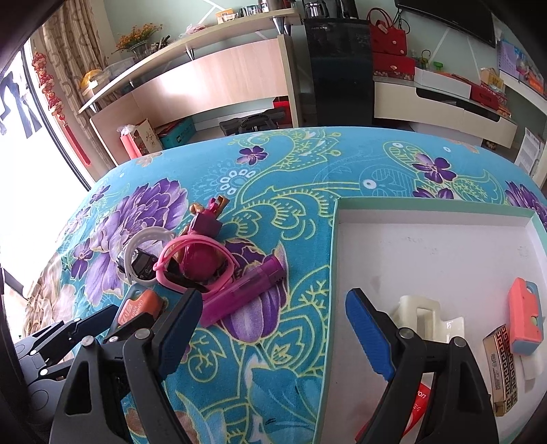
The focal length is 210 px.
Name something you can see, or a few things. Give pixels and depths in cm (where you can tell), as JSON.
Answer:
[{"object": "slim gold-patterned box", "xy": [503, 369]}, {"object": "white tray", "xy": [444, 246], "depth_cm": 14.2}, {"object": "coral-and-blue toy", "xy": [527, 314]}]

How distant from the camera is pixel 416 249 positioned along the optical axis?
149 mm

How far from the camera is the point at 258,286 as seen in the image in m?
0.156

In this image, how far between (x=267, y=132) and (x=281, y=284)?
9.83 inches

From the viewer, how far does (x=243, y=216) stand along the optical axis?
21.2cm

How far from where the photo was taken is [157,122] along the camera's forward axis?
1298mm

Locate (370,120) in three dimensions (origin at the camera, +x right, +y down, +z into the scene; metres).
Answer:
(0.552, -0.645, 0.962)

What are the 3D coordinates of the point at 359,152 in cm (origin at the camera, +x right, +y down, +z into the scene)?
(11.1, -10.6, 23.7)

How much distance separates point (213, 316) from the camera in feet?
0.488

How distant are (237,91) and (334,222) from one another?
4.395ft

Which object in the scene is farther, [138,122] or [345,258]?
[138,122]

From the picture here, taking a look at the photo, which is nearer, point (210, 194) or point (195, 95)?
point (210, 194)

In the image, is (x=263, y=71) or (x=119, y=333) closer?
(x=119, y=333)

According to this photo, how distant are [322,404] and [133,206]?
13.33 inches

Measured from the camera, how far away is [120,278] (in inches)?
7.70

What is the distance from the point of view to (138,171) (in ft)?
1.138

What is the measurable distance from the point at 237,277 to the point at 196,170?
7.46 inches

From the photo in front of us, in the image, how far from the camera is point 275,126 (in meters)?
0.992
